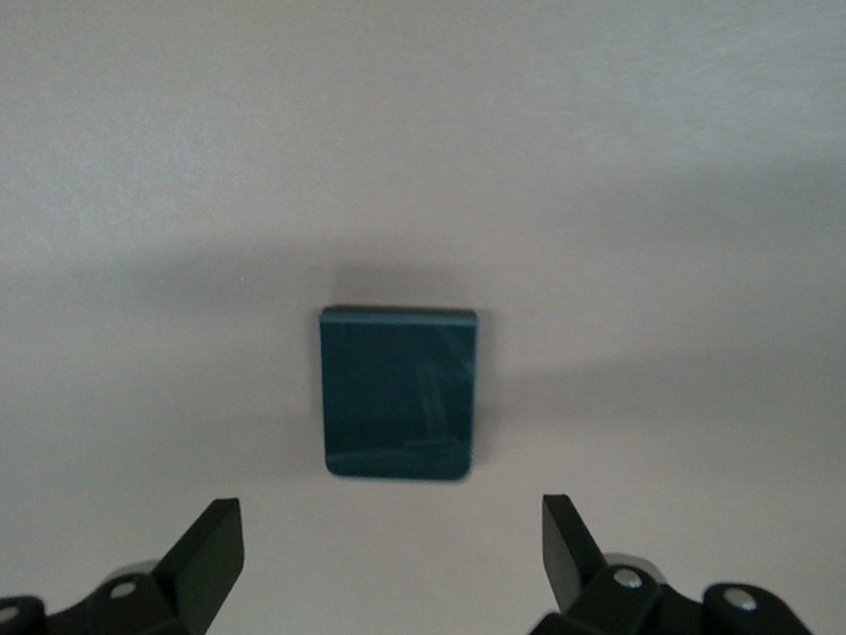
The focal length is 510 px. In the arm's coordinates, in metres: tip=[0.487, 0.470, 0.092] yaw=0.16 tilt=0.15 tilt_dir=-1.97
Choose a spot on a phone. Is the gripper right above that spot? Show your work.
Phone: pixel (398, 392)
Where the gripper would land: (413, 413)
Offset right in the picture ≈ -0.006 m
Offset up in the picture ≈ 0.010 m
Picture right, in the arm's axes = (cos(yaw), sin(yaw)) = (cos(0.16), sin(0.16)) = (0.987, 0.159)
Picture up, in the arm's axes = (-sin(yaw), cos(yaw)) = (-0.159, 0.987)
Move = offset right * picture right + offset up * picture up = -0.006 * (0.987, 0.159) + 0.010 * (-0.159, 0.987) = (-0.008, 0.009) m
Target = tip + move = (0.487, 0.470) + (-0.008, 0.009) = (0.479, 0.479) m
Length of the move = sqrt((-0.008)^2 + 0.009^2) = 0.012 m
Lined up (within 0.02 m)? 0.012 < 0.02, so yes
